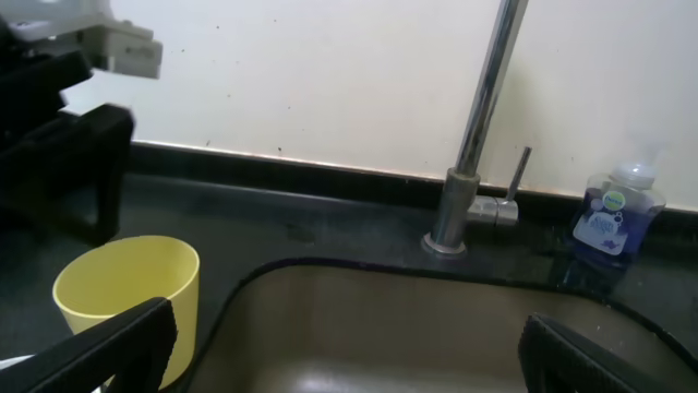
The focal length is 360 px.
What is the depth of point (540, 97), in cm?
46.1
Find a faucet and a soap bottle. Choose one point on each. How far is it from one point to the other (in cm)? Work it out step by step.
Faucet: at (464, 206), depth: about 39.9 cm
Soap bottle: at (622, 205), depth: about 42.0 cm
Difference in the image plane: about 19.5 cm
Depth difference = 42.0 - 39.9 = 2.1 cm
Distance = sqrt(difference in the image plane^2 + depth difference^2) = sqrt(19.5^2 + 2.1^2) = 19.6 cm
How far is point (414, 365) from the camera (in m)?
0.447
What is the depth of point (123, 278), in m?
0.250
